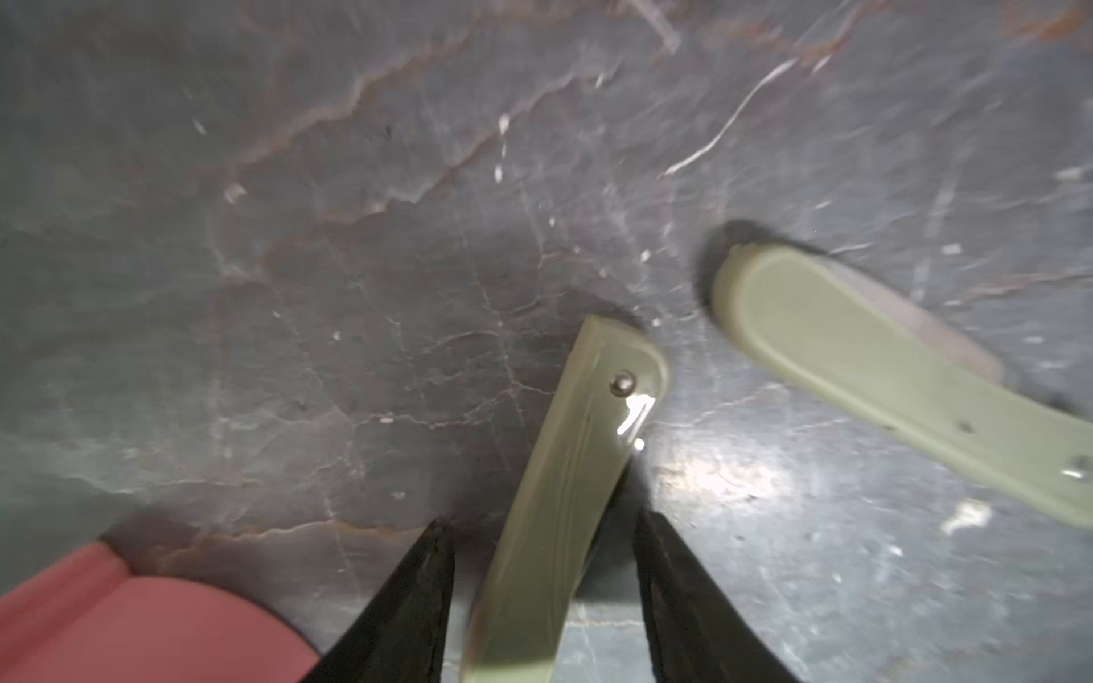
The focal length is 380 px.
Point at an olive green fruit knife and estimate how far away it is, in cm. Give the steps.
Pixel: (592, 443)
Edge pixels: (517, 493), (599, 524)
Size in the image = sqrt((599 - 517)**2 + (524 - 493)**2) = 88 px
Real size ~ 2.0 cm
Distance from the camera = focal length * real size / size in the image = 380 * 2.0 / 88 = 8.6 cm
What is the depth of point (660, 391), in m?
0.08
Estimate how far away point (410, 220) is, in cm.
8.6
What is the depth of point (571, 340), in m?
0.09
